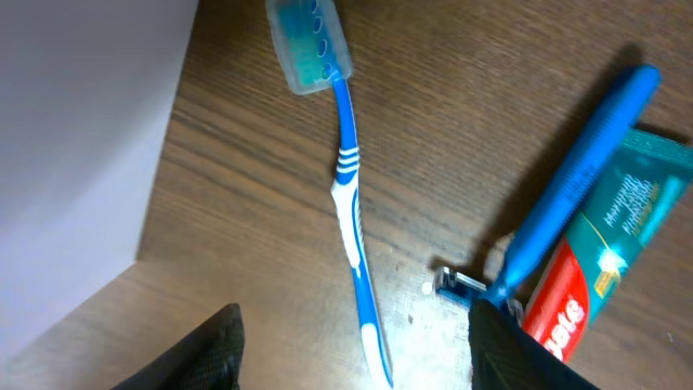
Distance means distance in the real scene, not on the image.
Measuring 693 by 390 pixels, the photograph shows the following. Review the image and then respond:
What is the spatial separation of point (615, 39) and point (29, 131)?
0.187m

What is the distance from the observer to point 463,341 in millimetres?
173

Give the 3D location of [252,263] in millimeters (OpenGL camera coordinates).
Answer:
(-44, -34, -169)

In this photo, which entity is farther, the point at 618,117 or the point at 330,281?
the point at 330,281

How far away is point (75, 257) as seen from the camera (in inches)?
4.88

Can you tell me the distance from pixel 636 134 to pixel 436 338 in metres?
0.122

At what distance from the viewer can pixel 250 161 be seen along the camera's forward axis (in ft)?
0.505

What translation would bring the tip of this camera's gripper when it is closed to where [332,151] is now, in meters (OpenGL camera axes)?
(-0.004, 0.053, -0.055)

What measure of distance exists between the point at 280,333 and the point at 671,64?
0.202 m

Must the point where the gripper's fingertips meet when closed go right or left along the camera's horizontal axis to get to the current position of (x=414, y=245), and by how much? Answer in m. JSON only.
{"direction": "right", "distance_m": 0.032}

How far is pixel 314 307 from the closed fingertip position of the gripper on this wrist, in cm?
8.3

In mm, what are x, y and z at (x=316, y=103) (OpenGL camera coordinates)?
(-11, 37, -144)

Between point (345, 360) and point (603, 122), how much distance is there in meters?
0.156

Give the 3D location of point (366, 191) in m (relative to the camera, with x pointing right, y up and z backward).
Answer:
(0.010, 0.001, -0.153)

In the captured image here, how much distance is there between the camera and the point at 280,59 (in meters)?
0.139

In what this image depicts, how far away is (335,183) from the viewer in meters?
0.153

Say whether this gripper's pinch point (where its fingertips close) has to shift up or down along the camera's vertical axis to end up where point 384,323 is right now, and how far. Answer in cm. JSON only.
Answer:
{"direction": "down", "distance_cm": 2.9}

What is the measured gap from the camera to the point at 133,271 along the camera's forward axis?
176 mm

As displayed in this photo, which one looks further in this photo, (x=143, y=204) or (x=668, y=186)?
(x=143, y=204)

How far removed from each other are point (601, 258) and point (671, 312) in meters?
0.060

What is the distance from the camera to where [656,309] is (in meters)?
0.159

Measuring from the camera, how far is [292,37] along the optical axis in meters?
0.133

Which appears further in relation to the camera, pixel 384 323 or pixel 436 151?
pixel 384 323

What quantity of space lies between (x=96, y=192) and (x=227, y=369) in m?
0.080

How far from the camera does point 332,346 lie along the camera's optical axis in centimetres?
18.0
